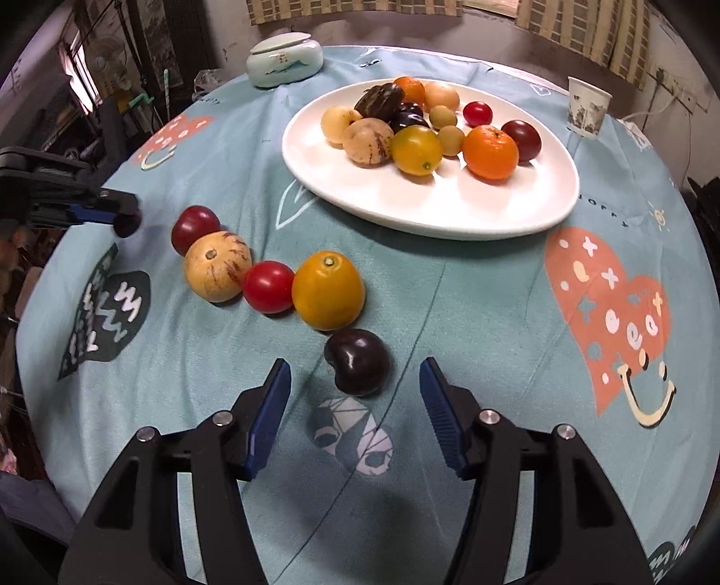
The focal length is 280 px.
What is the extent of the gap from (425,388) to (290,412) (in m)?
0.069

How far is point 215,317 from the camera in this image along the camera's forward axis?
0.158 metres

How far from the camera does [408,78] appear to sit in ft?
0.710

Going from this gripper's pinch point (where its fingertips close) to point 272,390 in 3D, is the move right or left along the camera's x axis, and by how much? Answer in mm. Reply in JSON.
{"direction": "left", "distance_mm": 31}

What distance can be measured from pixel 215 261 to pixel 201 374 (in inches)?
2.66

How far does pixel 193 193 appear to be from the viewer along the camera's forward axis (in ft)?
0.731

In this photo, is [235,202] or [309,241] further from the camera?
[235,202]

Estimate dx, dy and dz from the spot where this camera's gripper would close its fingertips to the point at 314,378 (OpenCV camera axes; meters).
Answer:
(-0.023, 0.007, 0.009)

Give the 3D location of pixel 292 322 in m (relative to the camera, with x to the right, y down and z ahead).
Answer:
(-0.036, 0.016, 0.153)

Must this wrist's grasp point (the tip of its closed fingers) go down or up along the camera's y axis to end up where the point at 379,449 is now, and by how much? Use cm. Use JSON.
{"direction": "down", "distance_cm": 3.9}

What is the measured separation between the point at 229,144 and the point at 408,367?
299 mm

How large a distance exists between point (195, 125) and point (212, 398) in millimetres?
392

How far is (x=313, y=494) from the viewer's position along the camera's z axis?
0.353 feet

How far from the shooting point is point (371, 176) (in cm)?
19.7

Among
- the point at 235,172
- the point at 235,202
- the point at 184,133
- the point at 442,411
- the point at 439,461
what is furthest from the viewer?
the point at 184,133

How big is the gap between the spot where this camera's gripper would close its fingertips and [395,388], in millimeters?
21

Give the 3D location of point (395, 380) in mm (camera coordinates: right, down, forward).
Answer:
(19, 44, 133)

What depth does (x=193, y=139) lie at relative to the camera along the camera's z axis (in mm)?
285

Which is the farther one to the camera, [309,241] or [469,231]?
[309,241]

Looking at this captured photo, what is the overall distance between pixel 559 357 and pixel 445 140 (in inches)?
7.07

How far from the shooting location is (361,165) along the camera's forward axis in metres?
0.205

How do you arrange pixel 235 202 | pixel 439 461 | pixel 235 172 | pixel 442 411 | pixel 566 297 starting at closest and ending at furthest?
pixel 442 411 < pixel 439 461 < pixel 566 297 < pixel 235 202 < pixel 235 172

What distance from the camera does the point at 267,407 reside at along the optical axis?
0.275ft

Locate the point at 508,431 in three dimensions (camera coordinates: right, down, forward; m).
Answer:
(0.044, 0.040, 0.065)

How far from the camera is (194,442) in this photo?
60mm

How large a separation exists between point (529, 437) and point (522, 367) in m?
0.070

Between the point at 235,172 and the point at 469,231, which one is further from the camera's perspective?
the point at 235,172
